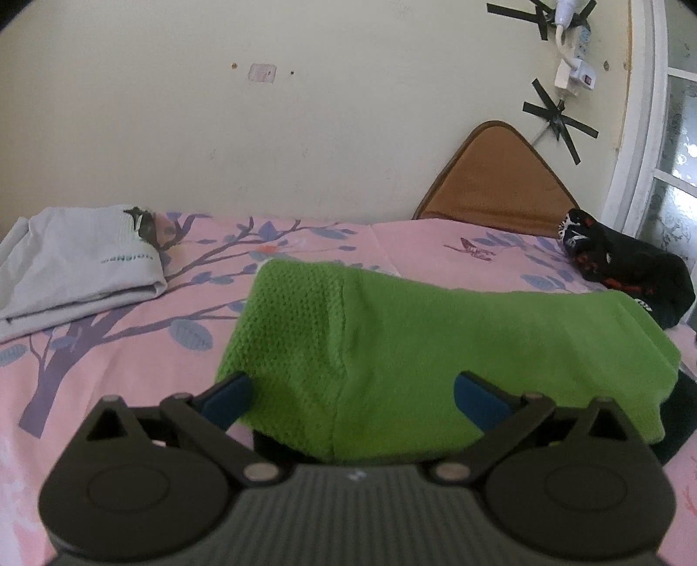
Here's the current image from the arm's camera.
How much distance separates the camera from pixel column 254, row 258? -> 0.323 meters.
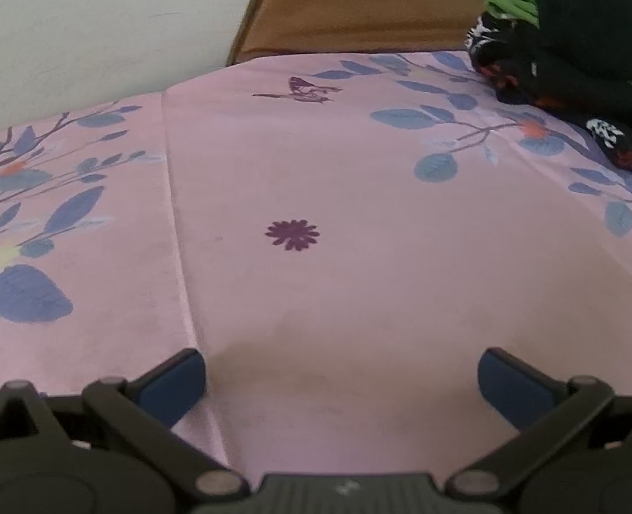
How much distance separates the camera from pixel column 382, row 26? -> 0.438 meters.
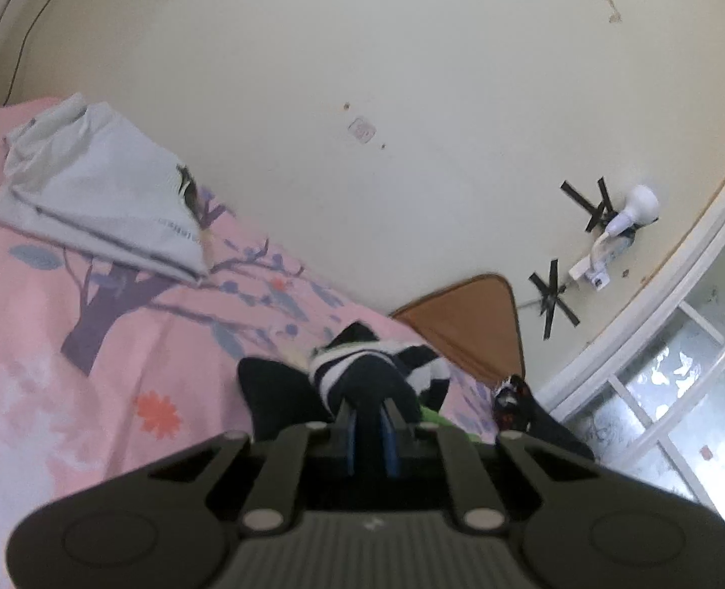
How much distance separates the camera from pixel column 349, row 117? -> 0.459 meters.
